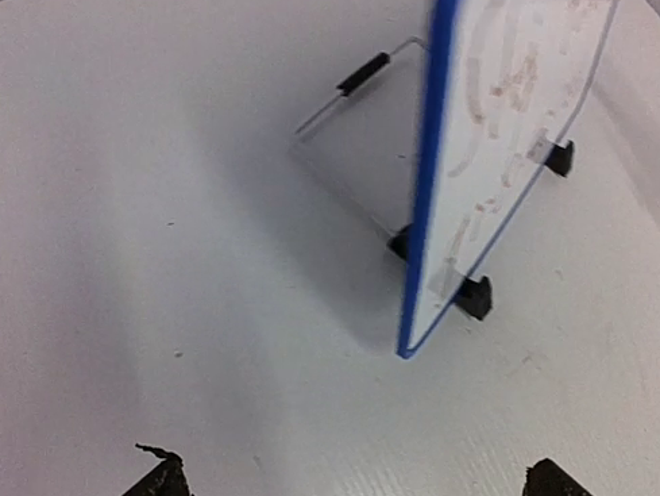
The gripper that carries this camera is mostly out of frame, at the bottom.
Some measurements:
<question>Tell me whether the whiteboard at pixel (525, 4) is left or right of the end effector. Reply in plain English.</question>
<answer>Right, no doubt.</answer>
